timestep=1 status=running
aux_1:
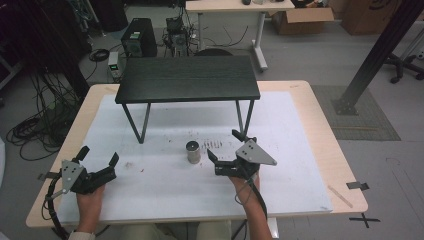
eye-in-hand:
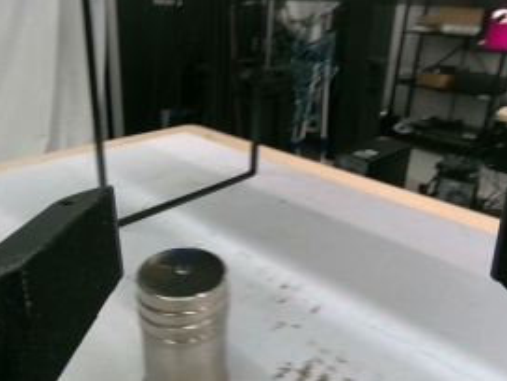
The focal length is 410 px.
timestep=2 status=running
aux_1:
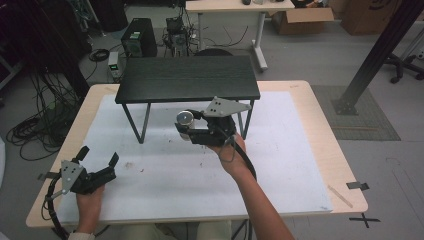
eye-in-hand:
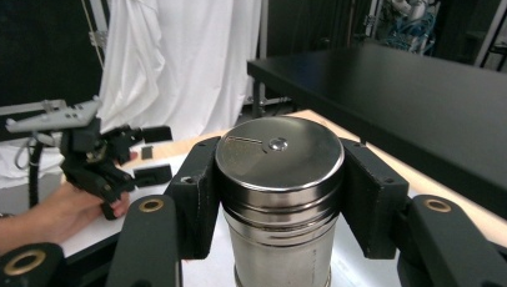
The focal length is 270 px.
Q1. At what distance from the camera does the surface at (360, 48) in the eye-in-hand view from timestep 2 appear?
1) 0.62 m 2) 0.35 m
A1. 2

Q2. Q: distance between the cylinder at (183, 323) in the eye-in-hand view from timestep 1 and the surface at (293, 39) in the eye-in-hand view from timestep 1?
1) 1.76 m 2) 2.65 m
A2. 2

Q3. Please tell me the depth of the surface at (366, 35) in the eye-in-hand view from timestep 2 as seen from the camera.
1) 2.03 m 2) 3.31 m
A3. 1

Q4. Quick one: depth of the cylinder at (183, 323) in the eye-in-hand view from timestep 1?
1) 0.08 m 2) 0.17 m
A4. 2

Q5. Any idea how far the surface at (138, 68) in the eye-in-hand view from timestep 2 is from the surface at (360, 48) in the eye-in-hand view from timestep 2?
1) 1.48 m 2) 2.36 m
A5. 1

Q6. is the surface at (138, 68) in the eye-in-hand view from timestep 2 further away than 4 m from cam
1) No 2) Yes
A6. 1

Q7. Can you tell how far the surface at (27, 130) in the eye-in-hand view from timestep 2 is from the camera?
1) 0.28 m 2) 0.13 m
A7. 1

